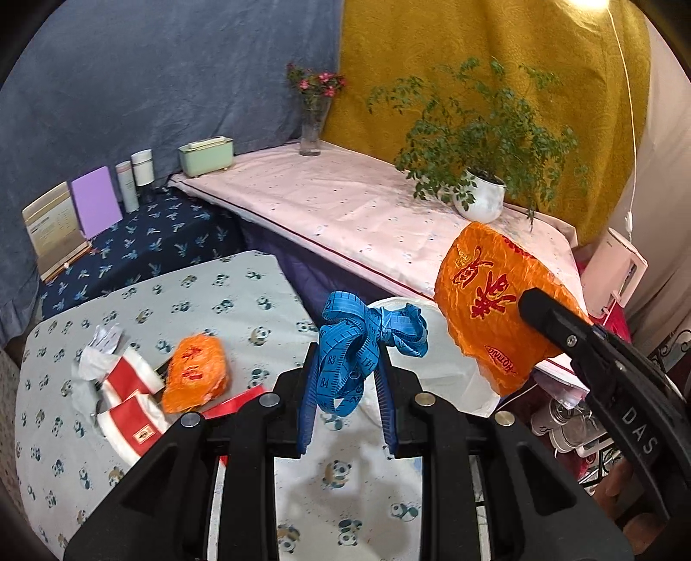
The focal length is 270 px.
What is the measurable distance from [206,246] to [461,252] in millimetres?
796

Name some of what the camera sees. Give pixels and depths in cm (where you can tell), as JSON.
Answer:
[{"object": "red packet", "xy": [236, 399]}, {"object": "crumpled orange wrapper", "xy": [197, 373], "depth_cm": 28.1}, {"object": "table", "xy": [242, 298], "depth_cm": 43.4}, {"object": "bunched blue measuring tape", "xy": [359, 345], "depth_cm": 11.4}]

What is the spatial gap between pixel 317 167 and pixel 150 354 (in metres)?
0.831

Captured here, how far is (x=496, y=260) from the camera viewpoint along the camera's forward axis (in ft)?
0.495

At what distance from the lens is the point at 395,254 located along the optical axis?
512mm

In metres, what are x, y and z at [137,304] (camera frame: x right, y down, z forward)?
(-0.393, 0.044, 0.384)

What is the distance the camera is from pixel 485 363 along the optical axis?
0.145 meters

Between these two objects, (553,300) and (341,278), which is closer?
(553,300)

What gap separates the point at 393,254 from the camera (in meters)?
0.507

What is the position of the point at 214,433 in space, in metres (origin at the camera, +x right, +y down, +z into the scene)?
(-0.041, 0.047, 0.065)

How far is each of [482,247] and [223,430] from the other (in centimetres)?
17.9

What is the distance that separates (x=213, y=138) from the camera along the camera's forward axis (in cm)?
83.2

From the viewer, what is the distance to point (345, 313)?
11.7 centimetres

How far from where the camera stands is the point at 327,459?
0.253m

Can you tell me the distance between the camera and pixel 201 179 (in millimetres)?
744

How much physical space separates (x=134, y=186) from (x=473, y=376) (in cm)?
115.1

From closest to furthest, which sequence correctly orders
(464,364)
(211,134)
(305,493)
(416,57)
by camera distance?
1. (305,493)
2. (464,364)
3. (416,57)
4. (211,134)

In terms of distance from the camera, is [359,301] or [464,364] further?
[464,364]
